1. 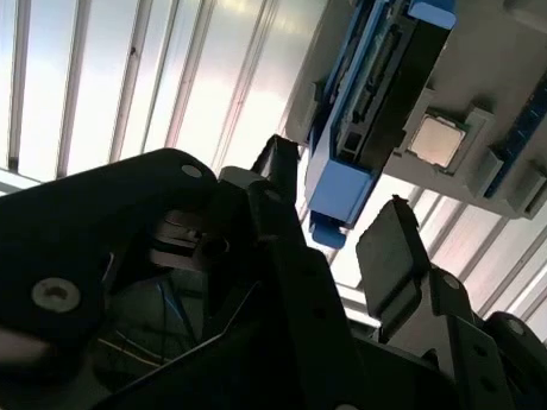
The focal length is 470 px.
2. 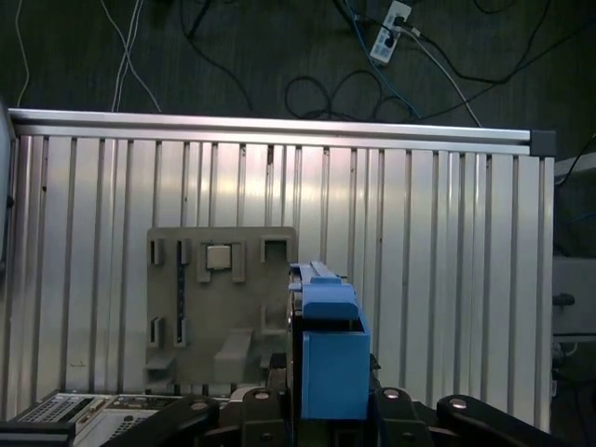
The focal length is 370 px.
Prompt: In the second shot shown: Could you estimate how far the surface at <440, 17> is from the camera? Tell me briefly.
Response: 1.413 meters, roughly.

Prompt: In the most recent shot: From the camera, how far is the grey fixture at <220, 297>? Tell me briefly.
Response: Looks like 0.514 meters.

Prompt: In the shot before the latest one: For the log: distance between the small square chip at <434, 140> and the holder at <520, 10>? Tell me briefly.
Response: Close to 0.165 meters.

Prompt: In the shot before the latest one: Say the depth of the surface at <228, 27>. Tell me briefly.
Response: It's about 0.335 meters away.

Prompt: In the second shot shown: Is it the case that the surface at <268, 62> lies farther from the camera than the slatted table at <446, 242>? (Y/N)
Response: Y

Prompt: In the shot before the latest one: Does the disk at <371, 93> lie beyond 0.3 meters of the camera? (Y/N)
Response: N

